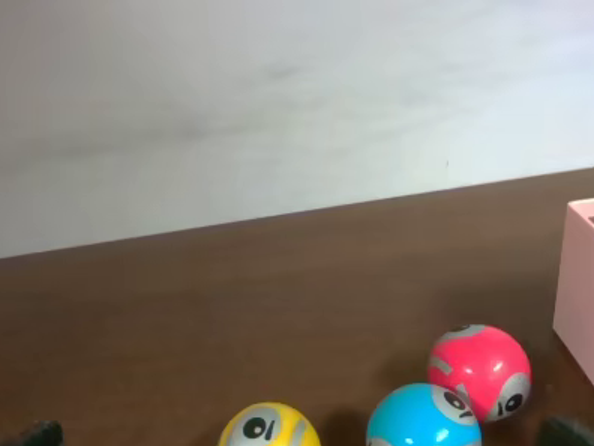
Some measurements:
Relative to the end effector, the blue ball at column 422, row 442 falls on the right.
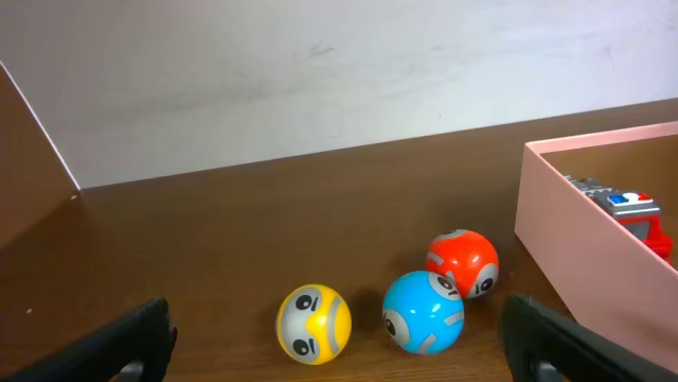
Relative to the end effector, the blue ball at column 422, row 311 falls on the right.
